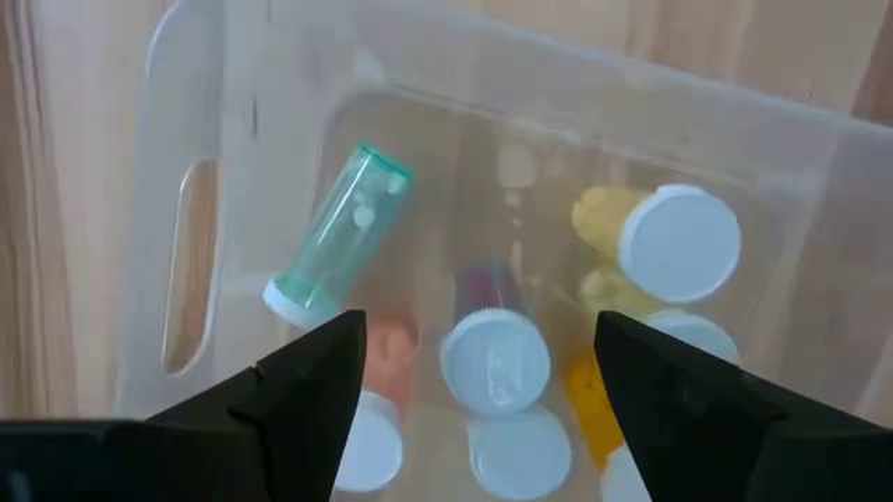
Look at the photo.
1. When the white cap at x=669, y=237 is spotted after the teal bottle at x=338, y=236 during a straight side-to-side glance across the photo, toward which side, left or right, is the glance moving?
right
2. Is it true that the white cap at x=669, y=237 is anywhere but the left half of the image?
yes
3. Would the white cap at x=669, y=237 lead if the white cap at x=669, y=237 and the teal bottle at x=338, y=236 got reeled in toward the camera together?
yes
